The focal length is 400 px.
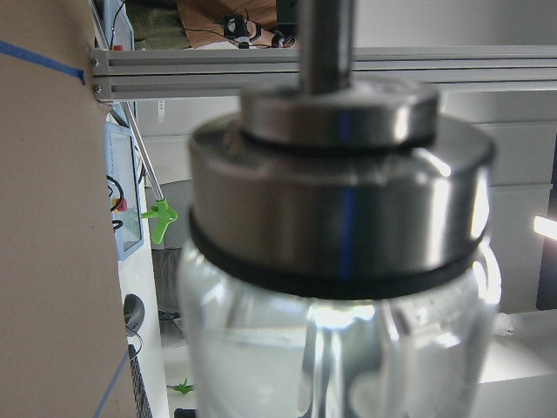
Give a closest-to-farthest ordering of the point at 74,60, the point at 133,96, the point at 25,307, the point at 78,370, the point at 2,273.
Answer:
the point at 2,273, the point at 25,307, the point at 78,370, the point at 74,60, the point at 133,96

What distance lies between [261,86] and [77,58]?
0.734 ft

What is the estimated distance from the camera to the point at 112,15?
2.927 ft

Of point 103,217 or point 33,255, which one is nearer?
point 33,255

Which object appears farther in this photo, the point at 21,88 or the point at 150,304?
the point at 150,304

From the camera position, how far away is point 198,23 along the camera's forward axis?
4.704ft

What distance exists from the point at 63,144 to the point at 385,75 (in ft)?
1.37

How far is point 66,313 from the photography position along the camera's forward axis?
1.356ft

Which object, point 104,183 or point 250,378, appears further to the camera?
point 104,183

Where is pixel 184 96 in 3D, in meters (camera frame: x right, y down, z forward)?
(-0.125, -0.147, 0.531)

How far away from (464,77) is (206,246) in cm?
46.1

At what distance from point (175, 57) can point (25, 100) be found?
210 millimetres

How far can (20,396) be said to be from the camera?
1.052 ft

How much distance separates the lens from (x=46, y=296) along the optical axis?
37.4 centimetres

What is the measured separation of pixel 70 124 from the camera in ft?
1.47

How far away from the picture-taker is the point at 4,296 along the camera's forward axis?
0.31 m

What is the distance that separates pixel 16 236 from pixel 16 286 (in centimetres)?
4.0

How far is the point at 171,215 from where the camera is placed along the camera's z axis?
3.498 ft

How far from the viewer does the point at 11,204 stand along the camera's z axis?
12.77 inches

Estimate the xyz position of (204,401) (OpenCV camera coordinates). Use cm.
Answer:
(-5.1, 13.2, 27.4)

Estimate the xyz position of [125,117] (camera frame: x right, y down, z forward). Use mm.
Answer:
(-370, -216, 967)

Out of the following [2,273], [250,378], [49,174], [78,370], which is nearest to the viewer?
[250,378]

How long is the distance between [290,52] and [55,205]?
34.2 cm
